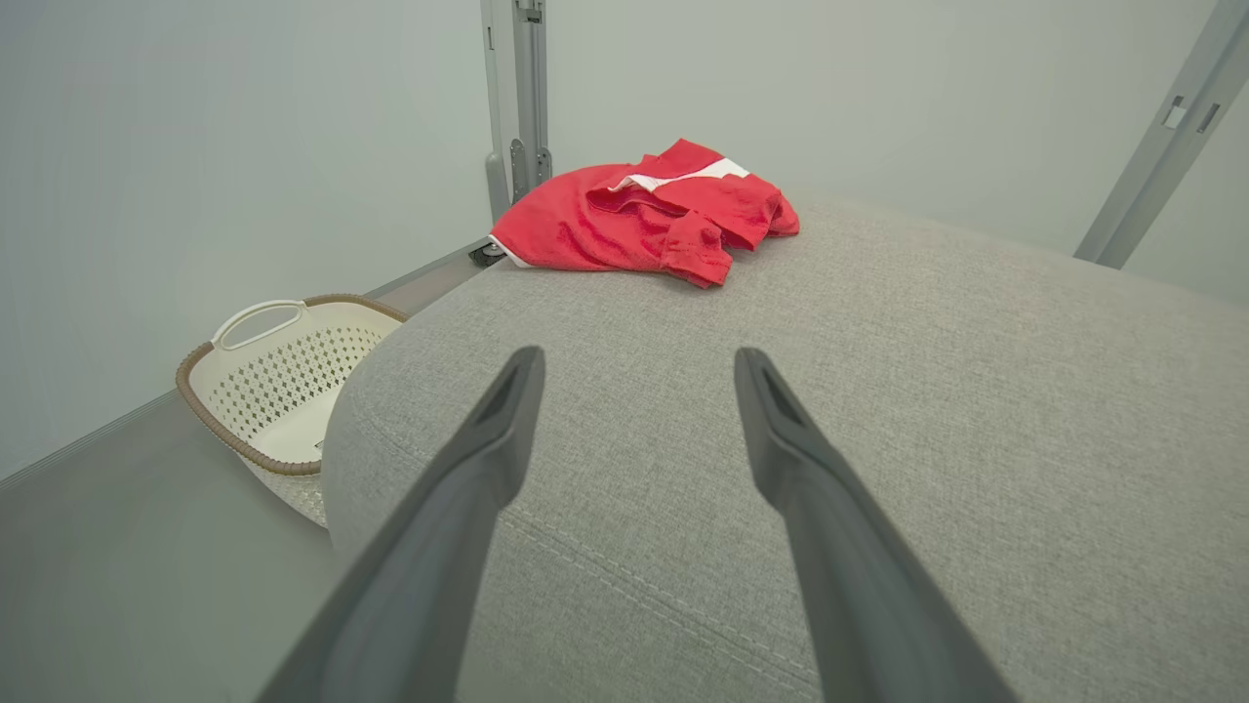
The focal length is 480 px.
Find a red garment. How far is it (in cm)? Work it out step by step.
Location: (648, 216)
Opposite edges: (529, 194), (799, 226)
Apparent span = sqrt((799 - 529)**2 + (226 - 194)**2) = 272 px
Physical span ~ 22.6 cm
Distance from the camera = focal length * physical span / apparent span = 480 * 22.6 / 272 = 39.9 cm
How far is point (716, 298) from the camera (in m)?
0.326
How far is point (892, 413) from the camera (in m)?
0.249
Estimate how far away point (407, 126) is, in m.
0.767
